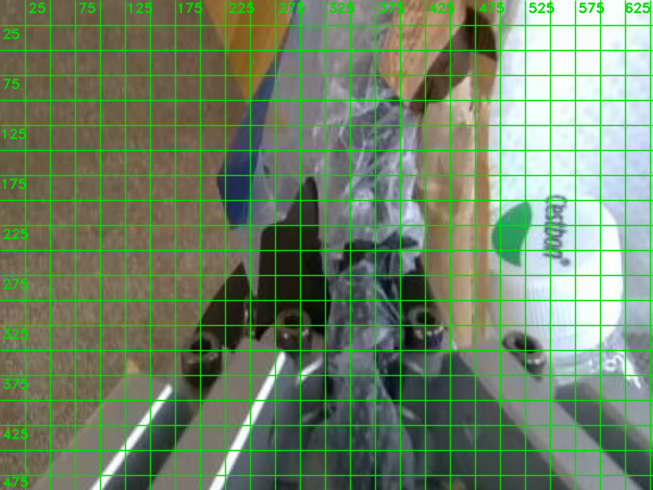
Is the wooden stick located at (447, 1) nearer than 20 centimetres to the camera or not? Yes.
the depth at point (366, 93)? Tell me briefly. Maybe 12.1 centimetres.
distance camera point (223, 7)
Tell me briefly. About 60.4 centimetres from the camera.
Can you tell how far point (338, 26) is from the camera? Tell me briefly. Approximately 12.9 centimetres.
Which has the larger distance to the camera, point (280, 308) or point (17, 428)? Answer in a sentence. The farther one is point (17, 428).
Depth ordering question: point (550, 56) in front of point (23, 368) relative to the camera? Yes.
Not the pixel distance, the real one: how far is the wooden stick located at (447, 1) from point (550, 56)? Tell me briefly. Somewhere around 5.0 centimetres.
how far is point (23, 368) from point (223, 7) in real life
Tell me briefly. approx 41.6 centimetres
